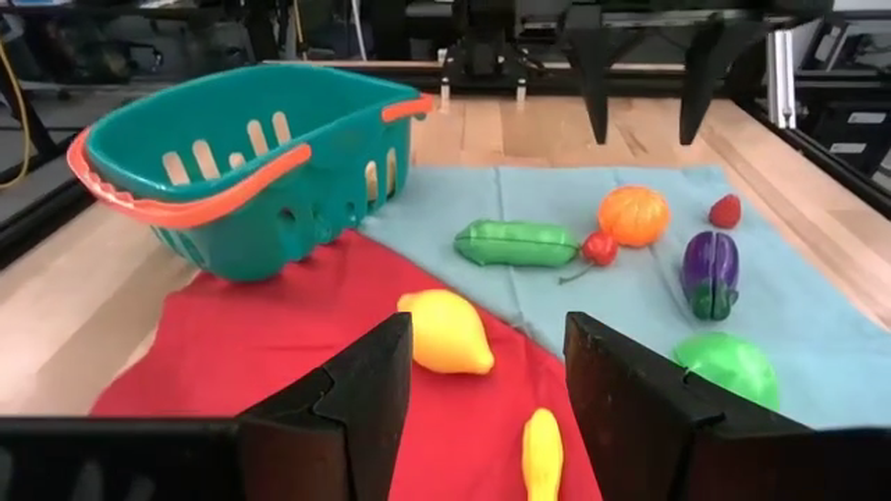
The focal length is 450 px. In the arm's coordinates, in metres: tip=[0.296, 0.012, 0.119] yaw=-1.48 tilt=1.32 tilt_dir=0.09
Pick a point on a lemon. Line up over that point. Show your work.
Lemon: at (446, 331)
Where the gripper would land: below the picture
Error right in the picture: about -0.012 m
Error up in the picture: about 0.093 m
Picture right, in the arm's axes = (cos(yaw), sin(yaw)) = (cos(-1.48), sin(-1.48)) = (0.091, -0.996)
Picture up, in the arm's axes = (-sin(yaw), cos(yaw)) = (0.996, 0.091)
Move = error right * picture right + error up * picture up = -0.012 * (0.091, -0.996) + 0.093 * (0.996, 0.091) = (0.092, 0.020) m
New position = tip + move = (0.296, 0.012) + (0.092, 0.020) = (0.388, 0.032) m
Distance to move = sqrt(0.092^2 + 0.020^2) = 0.094 m
Lined up to begin with (within 0.02 m)? 0.094 >= 0.02, so no
